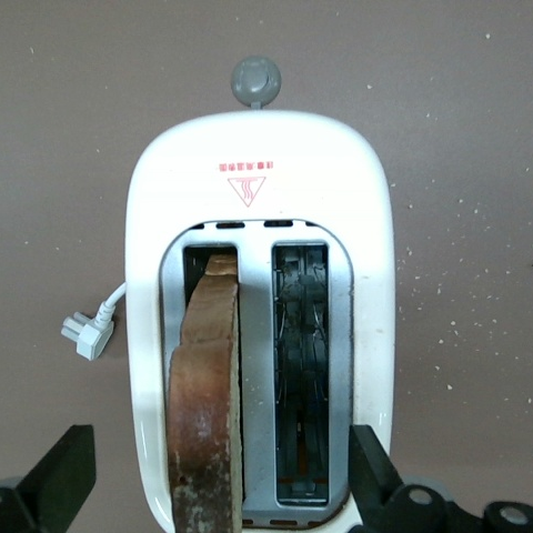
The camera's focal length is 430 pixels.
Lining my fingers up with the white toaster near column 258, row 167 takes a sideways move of 14mm to the right.
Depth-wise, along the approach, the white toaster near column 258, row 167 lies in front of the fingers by 36mm.
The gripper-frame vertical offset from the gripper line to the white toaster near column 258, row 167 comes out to 106mm up.
